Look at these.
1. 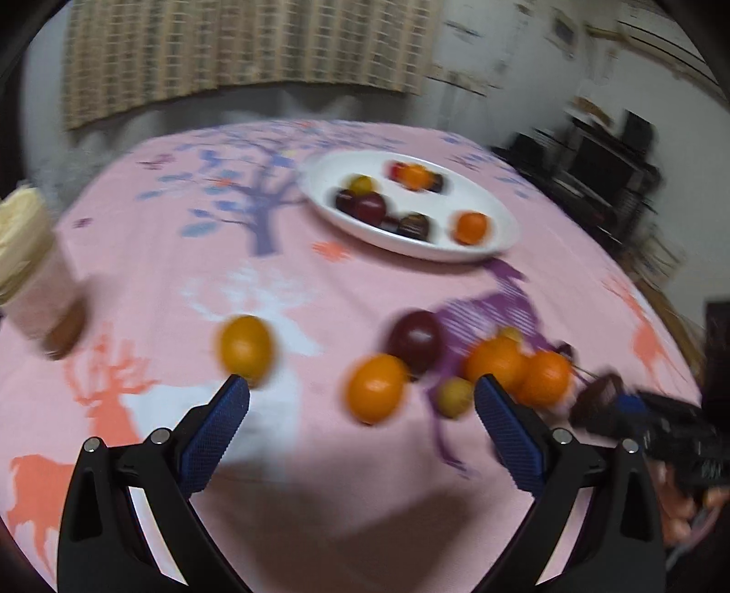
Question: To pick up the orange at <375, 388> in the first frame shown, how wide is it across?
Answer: 31 millimetres

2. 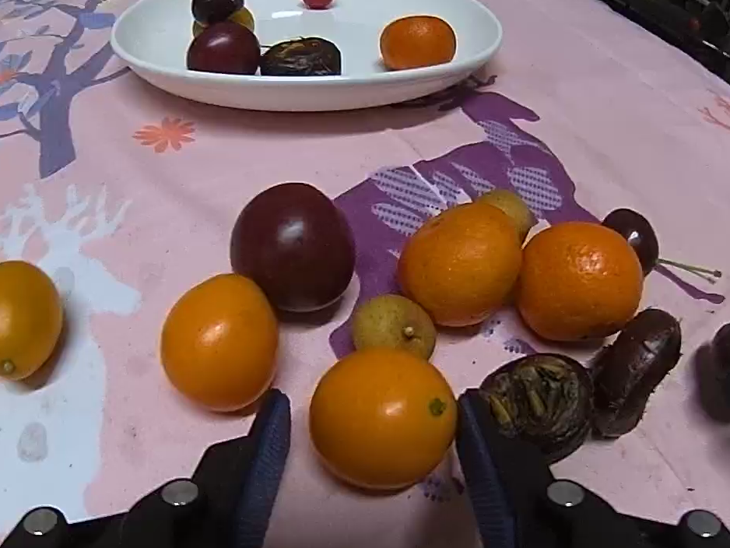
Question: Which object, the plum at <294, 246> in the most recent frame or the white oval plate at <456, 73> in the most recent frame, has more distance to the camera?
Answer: the white oval plate

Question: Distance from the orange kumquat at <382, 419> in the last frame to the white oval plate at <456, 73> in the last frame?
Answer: 185 millimetres

